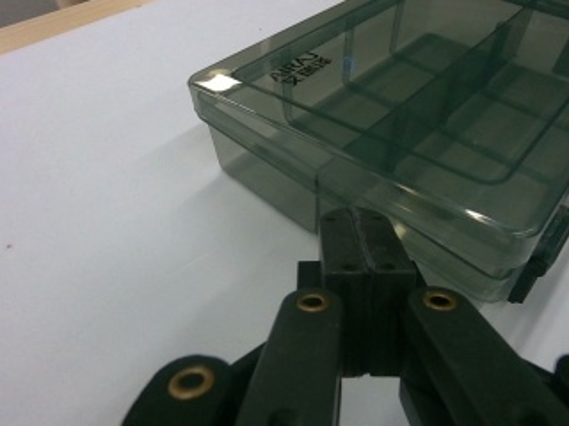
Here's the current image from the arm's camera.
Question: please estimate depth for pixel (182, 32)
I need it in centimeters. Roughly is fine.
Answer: 29 cm

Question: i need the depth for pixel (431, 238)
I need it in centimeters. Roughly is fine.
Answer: 9 cm

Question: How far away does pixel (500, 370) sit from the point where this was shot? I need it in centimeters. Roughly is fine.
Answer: 5 cm

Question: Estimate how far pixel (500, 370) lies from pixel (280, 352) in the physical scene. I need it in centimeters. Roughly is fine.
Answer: 3 cm

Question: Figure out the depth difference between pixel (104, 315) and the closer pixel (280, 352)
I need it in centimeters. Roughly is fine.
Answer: 9 cm

